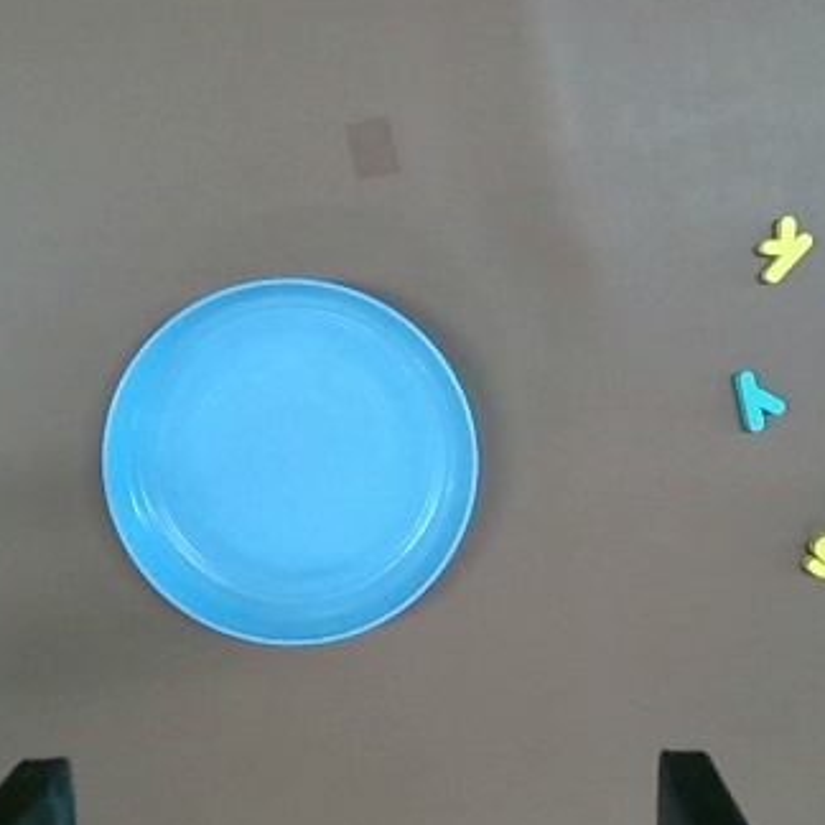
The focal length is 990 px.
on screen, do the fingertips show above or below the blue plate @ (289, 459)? below
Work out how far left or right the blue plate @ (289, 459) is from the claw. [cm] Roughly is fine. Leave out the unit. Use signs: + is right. -7
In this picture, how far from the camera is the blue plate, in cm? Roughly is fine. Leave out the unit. 54
